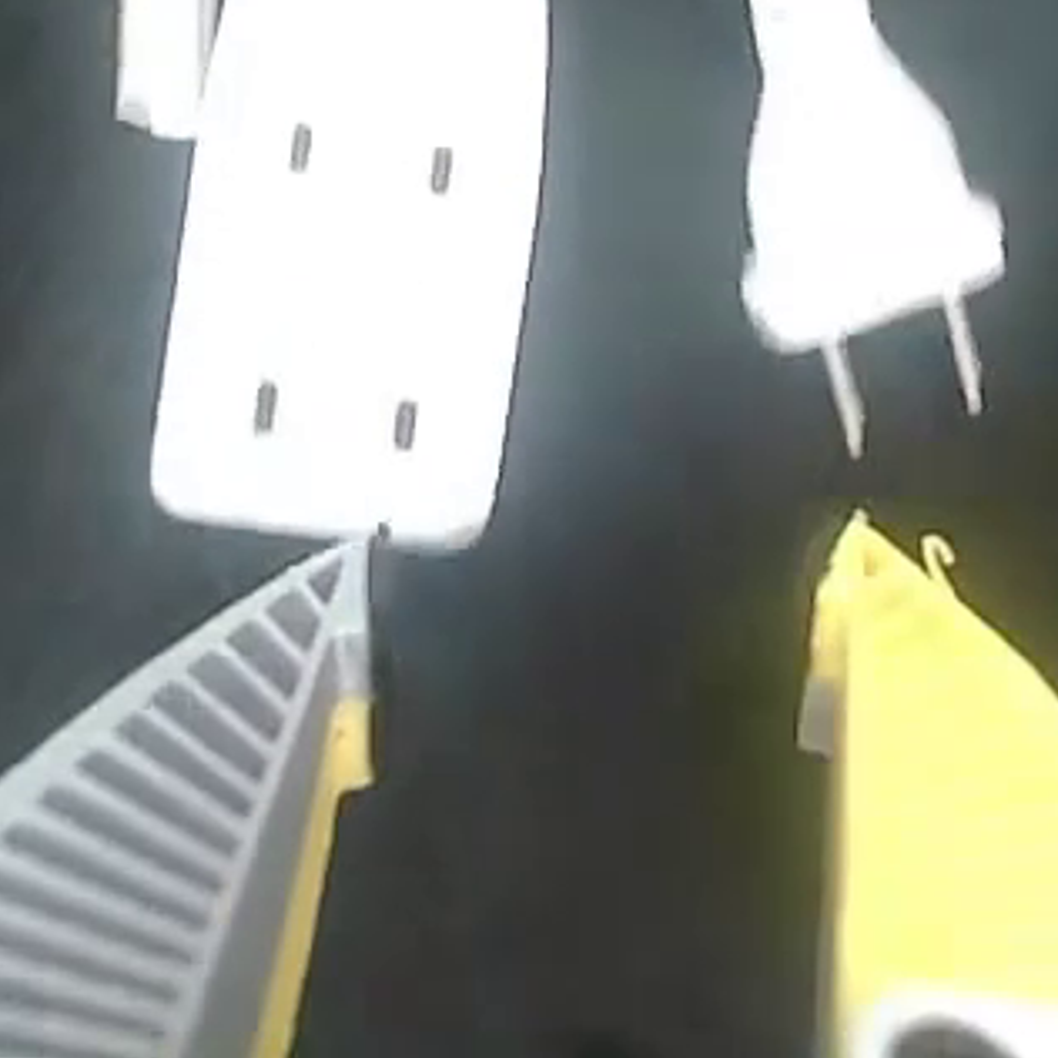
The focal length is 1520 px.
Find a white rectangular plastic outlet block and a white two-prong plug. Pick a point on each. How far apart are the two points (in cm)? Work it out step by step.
White rectangular plastic outlet block: pixel (366, 155), depth ≈ 12.3 cm
White two-prong plug: pixel (872, 236), depth ≈ 13.3 cm
Difference in the image plane ≈ 4.3 cm
Depth difference = 13.3 − 12.3 = 1.0 cm
Total distance = √(difference in the image plane² + depth difference²) = √(4.3² + 1.0²) = 4.4 cm
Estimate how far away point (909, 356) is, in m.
0.15
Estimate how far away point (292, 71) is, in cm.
12.2
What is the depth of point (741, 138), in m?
0.14
